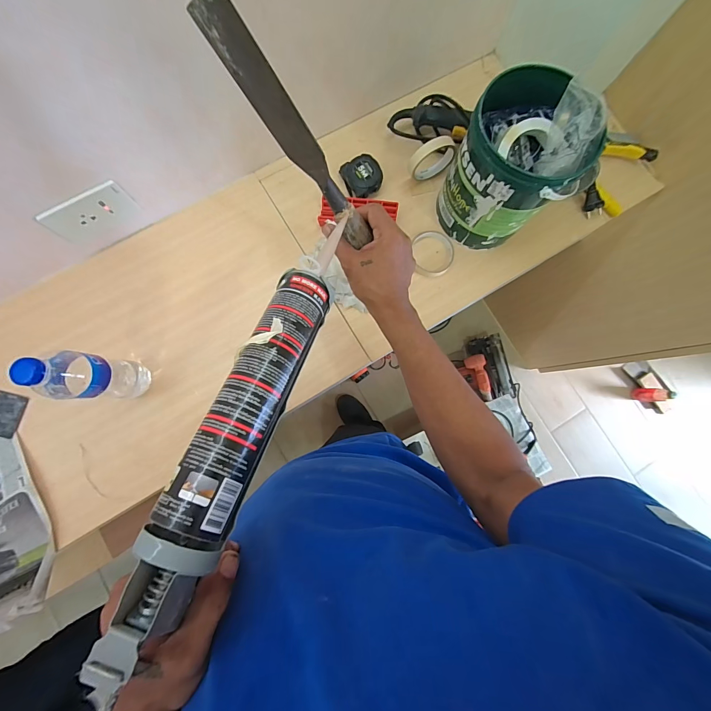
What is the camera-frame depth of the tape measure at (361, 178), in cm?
63.6
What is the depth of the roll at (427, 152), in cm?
62.8
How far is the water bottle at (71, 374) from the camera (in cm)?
47.7
